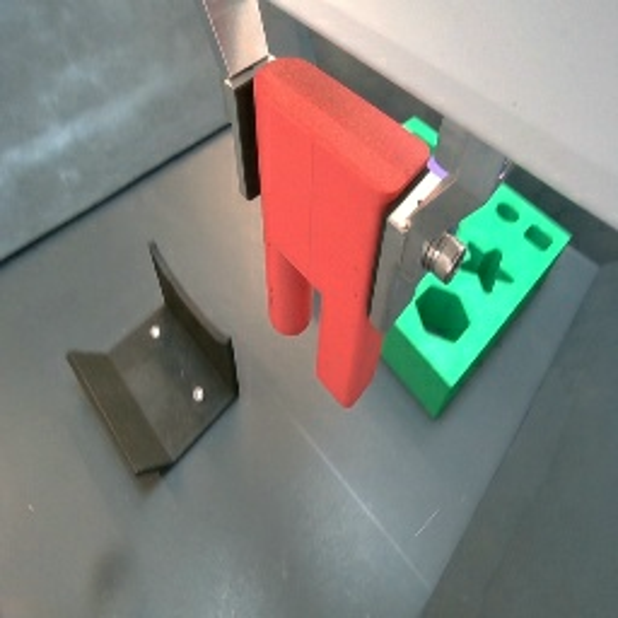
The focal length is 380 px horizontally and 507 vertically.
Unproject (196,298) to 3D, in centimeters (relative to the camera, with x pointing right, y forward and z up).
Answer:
(-11.9, 42.6, 0.9)

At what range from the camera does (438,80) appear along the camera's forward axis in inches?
2.88

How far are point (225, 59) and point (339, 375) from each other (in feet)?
0.352

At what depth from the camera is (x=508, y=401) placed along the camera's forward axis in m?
0.378

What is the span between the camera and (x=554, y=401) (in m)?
0.356

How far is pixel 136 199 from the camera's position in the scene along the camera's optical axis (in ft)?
1.631

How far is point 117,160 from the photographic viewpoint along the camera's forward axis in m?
0.495

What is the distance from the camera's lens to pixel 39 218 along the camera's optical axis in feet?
1.474

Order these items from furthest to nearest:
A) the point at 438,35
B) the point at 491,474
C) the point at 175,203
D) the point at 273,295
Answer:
the point at 175,203 → the point at 491,474 → the point at 273,295 → the point at 438,35

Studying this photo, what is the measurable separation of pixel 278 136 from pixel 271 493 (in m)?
0.259

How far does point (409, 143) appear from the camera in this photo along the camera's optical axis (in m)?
0.115

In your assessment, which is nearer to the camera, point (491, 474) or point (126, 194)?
point (491, 474)

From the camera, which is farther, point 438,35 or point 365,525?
point 365,525

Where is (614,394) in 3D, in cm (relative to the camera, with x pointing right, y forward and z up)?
(27.1, 32.4, -5.6)

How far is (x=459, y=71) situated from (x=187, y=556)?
32.0 centimetres

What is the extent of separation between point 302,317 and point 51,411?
29.4 cm

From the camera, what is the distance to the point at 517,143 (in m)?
0.066

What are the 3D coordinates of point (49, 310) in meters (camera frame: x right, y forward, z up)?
(-0.277, 0.409, -0.001)

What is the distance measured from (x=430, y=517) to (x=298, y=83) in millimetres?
296

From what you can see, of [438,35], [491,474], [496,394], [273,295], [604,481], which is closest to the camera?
[438,35]

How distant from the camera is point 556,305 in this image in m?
0.440

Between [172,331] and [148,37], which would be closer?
[172,331]

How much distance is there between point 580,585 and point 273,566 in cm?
21.1
